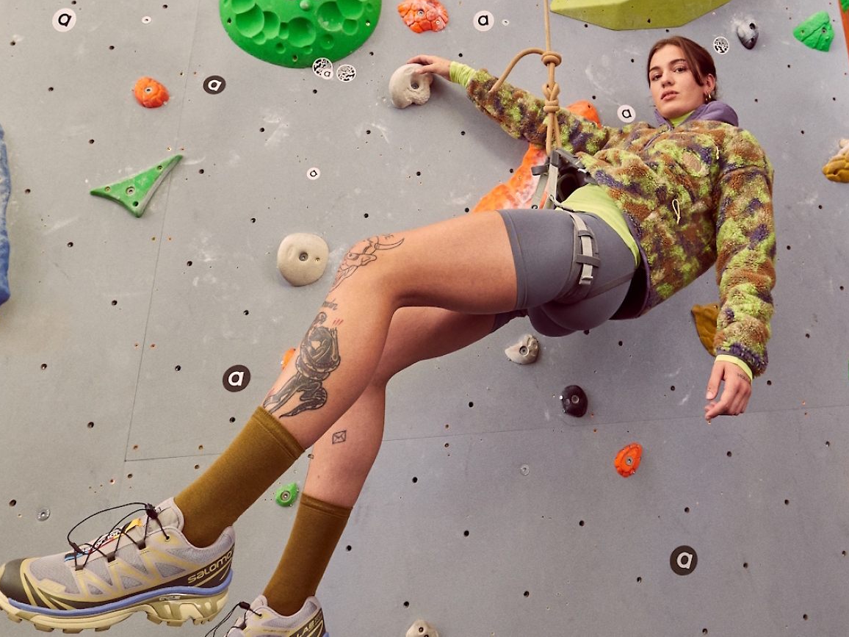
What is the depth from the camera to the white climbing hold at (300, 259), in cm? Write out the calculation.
Opposite edges: (302, 232), (302, 286)
True span parallel to the image plane: about 15.1 cm
Span in pixels = 286 - 232 = 54 px
Focal length: about 740 px
Depth = focal length * true span / span in pixels = 740 * 15.1 / 54 = 206.9 cm
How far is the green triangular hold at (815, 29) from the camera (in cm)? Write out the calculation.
Opposite edges: (792, 32), (834, 32)
True span parallel to the image plane: about 15.7 cm
Span in pixels = 834 - 792 = 42 px
Depth = focal length * true span / span in pixels = 740 * 15.7 / 42 = 276.6 cm
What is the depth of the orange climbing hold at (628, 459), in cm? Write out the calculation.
Opposite edges: (627, 445), (627, 477)
True span parallel to the image plane: about 9.2 cm
Span in pixels = 477 - 445 = 32 px
Depth = focal length * true span / span in pixels = 740 * 9.2 / 32 = 212.7 cm
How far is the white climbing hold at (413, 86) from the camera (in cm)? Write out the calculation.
Opposite edges: (389, 82), (432, 82)
True span parallel to the image plane: about 13.4 cm
Span in pixels = 432 - 389 = 43 px
Depth = focal length * true span / span in pixels = 740 * 13.4 / 43 = 230.6 cm
